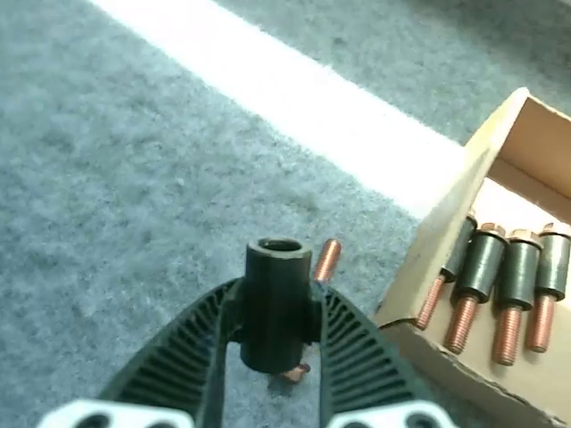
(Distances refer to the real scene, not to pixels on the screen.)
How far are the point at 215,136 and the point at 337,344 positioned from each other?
16.9 cm

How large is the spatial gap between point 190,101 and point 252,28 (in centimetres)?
7.6

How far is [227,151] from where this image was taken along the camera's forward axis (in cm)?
23.3

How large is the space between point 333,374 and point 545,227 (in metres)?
0.205

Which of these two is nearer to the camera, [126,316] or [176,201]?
[126,316]

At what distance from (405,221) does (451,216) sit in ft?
0.171

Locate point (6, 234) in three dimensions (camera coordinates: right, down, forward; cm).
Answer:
(-13.8, 1.0, 19.3)

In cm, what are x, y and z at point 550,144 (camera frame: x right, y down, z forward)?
(15.1, -4.2, 24.0)

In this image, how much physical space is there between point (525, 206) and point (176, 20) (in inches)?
10.06

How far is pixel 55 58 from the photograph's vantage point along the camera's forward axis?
23.7 centimetres

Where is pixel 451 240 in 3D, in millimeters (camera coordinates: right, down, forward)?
(68, 12, 176)

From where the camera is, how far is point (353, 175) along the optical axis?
0.797ft

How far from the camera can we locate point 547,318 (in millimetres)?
214

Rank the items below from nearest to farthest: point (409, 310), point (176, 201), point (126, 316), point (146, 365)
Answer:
1. point (146, 365)
2. point (409, 310)
3. point (126, 316)
4. point (176, 201)

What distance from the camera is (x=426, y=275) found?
168 millimetres

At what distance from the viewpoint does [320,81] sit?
26.8cm

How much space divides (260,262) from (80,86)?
0.609 feet

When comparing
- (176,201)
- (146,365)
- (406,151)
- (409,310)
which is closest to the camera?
(146,365)

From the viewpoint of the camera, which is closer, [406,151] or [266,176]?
[266,176]

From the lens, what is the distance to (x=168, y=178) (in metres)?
0.219

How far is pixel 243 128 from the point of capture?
242mm

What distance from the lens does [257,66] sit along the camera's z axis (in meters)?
0.263

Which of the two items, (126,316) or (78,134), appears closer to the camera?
(126,316)
